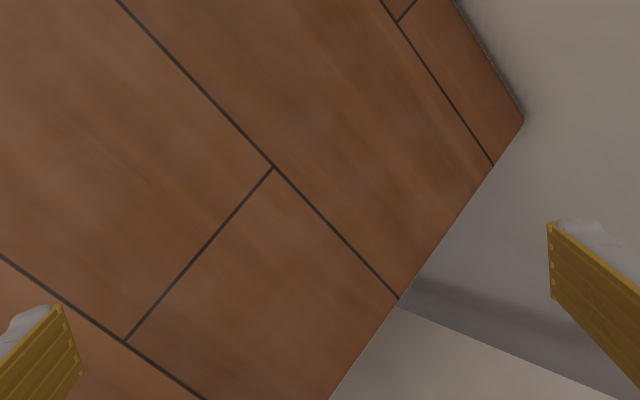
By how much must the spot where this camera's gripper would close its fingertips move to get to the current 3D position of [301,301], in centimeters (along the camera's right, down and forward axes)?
(-0.9, 4.0, 21.7)

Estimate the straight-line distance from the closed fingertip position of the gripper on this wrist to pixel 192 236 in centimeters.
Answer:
18.7

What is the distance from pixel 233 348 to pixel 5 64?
21.0 centimetres

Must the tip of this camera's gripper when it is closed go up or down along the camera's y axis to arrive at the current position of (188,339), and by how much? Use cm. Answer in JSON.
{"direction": "down", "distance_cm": 5.6}

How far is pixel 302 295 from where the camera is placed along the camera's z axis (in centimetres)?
38.7

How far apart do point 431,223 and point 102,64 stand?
26.3 centimetres

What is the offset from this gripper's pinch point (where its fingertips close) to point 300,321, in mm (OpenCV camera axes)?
(-9, 54, 219)

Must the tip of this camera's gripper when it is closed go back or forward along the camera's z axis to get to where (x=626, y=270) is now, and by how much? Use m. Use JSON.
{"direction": "back", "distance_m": 0.043}

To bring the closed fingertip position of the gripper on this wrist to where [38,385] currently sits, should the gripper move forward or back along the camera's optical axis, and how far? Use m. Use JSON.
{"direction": "back", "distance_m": 0.019}

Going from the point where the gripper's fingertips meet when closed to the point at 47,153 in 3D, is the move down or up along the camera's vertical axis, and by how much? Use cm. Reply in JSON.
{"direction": "up", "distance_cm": 5.4}

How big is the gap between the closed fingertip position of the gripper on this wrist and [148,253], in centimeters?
18.6

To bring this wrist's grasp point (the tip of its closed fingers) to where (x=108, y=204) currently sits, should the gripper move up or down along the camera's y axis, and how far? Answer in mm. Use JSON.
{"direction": "up", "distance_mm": 27}

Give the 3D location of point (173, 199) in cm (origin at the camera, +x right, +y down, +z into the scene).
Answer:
(-8.7, 0.0, 33.4)

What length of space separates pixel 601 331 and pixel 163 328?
0.262 meters

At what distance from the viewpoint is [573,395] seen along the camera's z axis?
70.3cm

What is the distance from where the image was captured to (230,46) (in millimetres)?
342

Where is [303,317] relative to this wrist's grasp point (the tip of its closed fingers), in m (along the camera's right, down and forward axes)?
(-0.007, 0.052, 0.220)

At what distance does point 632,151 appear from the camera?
1.458ft

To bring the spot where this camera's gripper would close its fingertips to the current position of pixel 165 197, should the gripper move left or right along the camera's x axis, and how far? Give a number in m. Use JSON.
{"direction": "left", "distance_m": 0.087}

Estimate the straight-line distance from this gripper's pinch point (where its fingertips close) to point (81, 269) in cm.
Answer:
19.0
